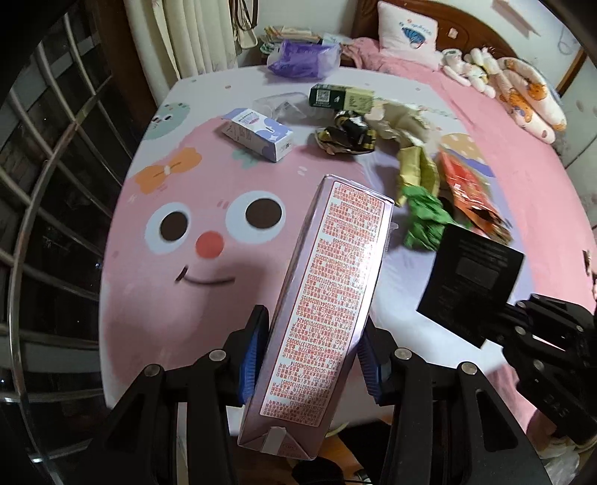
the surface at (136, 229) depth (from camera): 23.3 centimeters
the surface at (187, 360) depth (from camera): 18.6 centimeters
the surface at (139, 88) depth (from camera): 46.1 centimeters
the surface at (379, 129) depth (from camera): 30.2 centimeters
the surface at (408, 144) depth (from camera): 28.1 centimeters
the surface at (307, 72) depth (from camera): 35.1 centimeters
